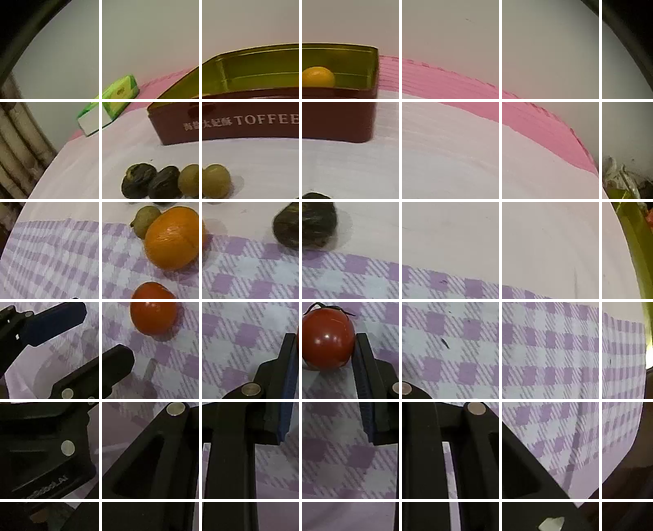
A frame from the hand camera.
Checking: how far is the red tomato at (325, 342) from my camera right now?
About 10.7 centimeters
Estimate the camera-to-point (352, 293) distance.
About 14.4 centimeters
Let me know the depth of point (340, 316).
About 11.5 centimeters
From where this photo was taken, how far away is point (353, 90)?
About 15.2 centimeters
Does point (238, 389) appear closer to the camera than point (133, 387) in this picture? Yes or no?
Yes
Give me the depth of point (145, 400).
About 11.6 centimeters
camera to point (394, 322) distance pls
About 13.7 centimeters
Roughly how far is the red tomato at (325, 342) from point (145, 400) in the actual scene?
About 12.6 centimeters
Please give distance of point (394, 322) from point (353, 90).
About 16.7 centimeters
